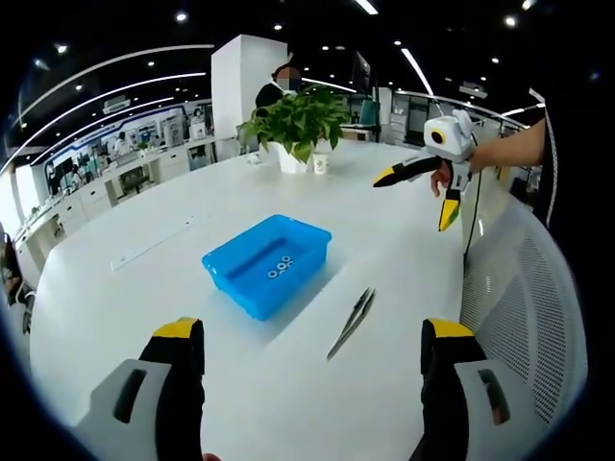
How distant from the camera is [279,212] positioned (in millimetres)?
487

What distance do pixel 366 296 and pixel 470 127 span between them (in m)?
0.304

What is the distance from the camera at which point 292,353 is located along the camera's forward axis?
7.83 inches

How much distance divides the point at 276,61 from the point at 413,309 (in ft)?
13.399

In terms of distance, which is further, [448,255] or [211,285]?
[448,255]

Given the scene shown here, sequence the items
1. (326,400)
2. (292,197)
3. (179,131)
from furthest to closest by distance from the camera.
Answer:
(179,131) > (292,197) > (326,400)

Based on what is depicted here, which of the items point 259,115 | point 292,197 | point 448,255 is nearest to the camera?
point 448,255

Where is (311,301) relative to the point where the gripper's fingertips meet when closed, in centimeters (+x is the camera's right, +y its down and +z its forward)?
(-0.3, 3.7, 15.1)

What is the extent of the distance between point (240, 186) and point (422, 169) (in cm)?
56.2

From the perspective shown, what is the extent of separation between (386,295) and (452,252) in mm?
201

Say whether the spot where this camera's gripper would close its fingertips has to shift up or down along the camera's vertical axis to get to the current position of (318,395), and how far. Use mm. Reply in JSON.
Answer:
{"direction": "down", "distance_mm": 107}

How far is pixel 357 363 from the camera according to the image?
0.610ft

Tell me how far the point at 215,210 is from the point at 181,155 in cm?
242.8

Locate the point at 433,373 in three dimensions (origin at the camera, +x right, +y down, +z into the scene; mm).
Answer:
(49, 57, 56)

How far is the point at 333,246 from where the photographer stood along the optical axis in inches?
14.56

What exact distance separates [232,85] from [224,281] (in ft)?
11.833

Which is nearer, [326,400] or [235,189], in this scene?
[326,400]

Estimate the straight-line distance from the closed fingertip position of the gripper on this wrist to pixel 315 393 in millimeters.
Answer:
114

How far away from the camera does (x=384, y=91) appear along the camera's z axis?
14.334ft

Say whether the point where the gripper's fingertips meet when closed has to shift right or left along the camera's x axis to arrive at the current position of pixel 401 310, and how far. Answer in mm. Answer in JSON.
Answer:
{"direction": "right", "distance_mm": 119}

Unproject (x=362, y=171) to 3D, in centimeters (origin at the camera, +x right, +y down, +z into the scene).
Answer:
(21.2, -24.8, 79.3)

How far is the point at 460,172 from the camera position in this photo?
24.7 centimetres

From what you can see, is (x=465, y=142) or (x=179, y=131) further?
(x=179, y=131)

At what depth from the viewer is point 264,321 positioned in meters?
0.237

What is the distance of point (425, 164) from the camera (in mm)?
292

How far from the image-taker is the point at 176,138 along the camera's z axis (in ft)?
8.488

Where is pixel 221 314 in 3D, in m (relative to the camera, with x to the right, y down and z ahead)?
(-0.122, 0.113, 0.240)
